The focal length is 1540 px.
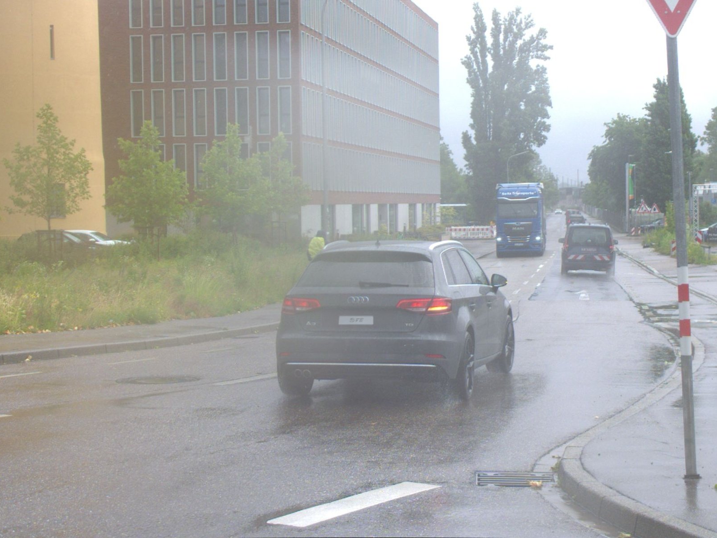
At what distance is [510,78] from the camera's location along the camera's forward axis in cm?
876

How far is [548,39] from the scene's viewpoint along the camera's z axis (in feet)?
28.8

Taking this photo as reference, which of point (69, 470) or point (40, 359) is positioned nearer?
point (69, 470)

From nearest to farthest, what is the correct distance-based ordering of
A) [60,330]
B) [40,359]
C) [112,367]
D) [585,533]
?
[585,533]
[112,367]
[40,359]
[60,330]

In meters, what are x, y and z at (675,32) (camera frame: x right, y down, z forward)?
(1.82, -1.35, 8.84)

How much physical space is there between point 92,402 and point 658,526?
665cm

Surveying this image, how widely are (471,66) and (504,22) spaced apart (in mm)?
314

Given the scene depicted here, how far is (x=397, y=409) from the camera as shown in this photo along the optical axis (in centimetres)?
1291

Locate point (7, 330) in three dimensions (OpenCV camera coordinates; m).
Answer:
(-4.96, 0.86, 21.72)

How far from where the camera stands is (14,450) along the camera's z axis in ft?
34.8

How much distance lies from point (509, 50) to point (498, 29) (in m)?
0.14

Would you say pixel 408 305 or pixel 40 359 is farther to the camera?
pixel 40 359

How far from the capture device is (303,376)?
1317 cm

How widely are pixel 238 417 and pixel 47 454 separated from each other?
2952mm

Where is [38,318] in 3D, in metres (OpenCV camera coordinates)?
(-4.76, 0.73, 22.87)

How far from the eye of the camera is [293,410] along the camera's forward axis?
1300cm

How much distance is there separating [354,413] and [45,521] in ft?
17.7

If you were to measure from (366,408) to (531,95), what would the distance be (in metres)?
4.83

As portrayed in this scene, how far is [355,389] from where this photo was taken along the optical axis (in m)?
13.0

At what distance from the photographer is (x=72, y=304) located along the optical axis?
953 inches

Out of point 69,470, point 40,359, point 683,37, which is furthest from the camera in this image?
point 40,359

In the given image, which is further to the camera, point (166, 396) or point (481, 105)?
point (166, 396)

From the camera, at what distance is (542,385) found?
8.77 meters
